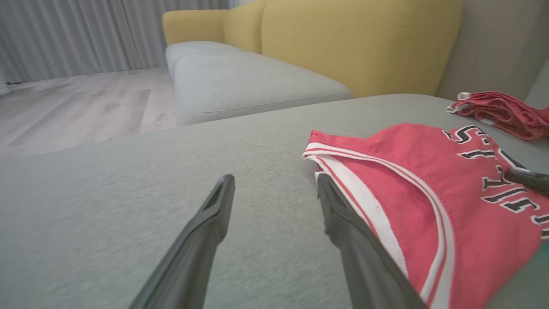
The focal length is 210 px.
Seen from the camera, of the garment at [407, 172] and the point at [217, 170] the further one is the point at [217, 170].
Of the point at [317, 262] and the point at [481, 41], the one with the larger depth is the point at [481, 41].
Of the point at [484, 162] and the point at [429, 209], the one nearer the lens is the point at [429, 209].
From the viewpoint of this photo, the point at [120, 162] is 24.9 cm away.
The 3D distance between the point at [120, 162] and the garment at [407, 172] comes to 30.9 cm.
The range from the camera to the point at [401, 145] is 20.6 cm.
